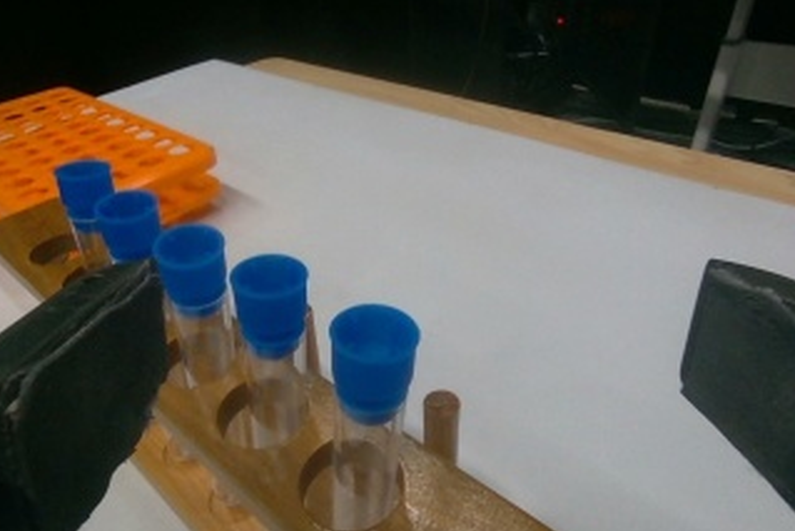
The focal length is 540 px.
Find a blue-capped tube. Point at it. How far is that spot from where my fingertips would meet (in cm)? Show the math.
Where the fingertips would meet: at (410, 280), depth ≈ 11.2 cm
Blue-capped tube: at (267, 277), depth ≈ 11.8 cm
Ahead = object depth − fingertip depth = 11.8 − 11.2 = 0.6 cm
Right of the fingertips ≈ -3.1 cm
Down from the fingertips ≈ 0.0 cm
Distance = √(ahead² + right² + down²) = √(0.6² + (-3.1)² + 0.0²) = 3.2 cm
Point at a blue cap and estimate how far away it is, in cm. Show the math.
Location: (375, 332)
Opposite edges: (373, 304), (380, 421)
Span in pixels = √((380 − 373)² + (421 − 304)²) = 117 px
Physical span ≈ 2.2 cm
Distance = focal length × physical span / span in pixels = 540 × 2.2 / 117 = 10.2 cm
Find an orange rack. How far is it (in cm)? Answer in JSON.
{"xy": [1, 145], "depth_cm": 39.1}
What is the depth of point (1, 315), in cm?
30.5
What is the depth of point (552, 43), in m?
1.936
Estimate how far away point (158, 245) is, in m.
0.126
